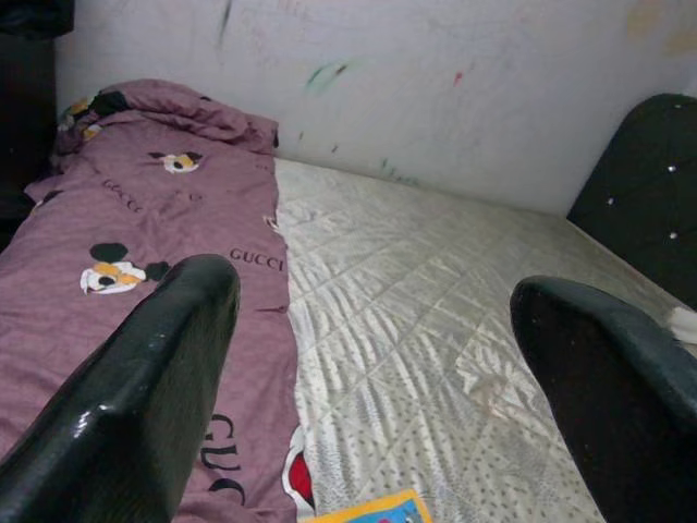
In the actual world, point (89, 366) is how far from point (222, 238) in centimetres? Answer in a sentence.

distance from point (89, 366) to point (222, 238) is roughly 82.6 cm

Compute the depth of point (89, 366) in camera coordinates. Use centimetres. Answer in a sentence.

The depth of point (89, 366) is 6.1 cm.

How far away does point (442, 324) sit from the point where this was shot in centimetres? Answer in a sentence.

The picture puts point (442, 324) at a depth of 87.9 cm.

